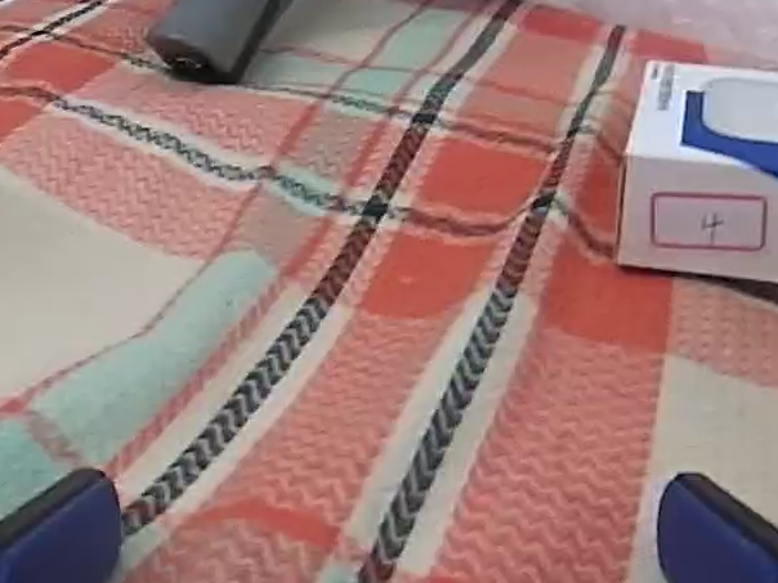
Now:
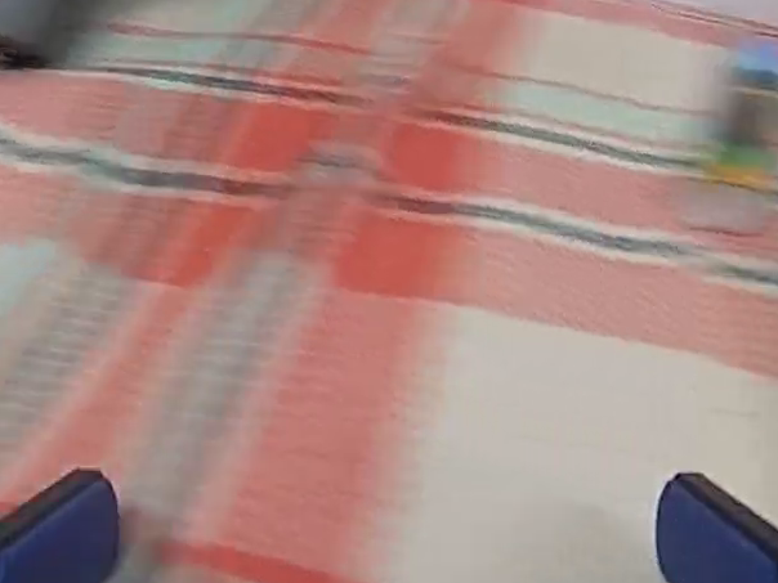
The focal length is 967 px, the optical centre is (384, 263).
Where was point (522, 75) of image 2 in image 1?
hidden
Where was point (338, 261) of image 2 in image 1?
[542, 303]
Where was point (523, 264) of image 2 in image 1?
[718, 321]
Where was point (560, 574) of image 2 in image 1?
out of view
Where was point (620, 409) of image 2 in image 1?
out of view
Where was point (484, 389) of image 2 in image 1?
[691, 439]
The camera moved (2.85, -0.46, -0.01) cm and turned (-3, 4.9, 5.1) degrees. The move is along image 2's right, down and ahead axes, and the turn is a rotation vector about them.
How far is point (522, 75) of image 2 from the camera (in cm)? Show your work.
In image 1: hidden, so can't triangulate
Estimated depth ≈ 32.0 cm
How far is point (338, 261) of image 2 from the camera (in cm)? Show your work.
In image 1: (542, 303)
Lens distortion: small
Corrected for the turn = (542, 303) rotated by (3, -4.9, -5.1) degrees = (459, 242)
Disparity in x = 459 − 338 = 121 px
Pixels from centre = 459 − 384 = 75 px
Depth = (focal length × move right − pixels from centre × move ahead) ÷ disparity = (967 × 2.85 − 75 × (-0.01)) ÷ 121 = (2755.95 − (-0.75)) ÷ 121 = 2756.7 ÷ 121 = 22.8 cm
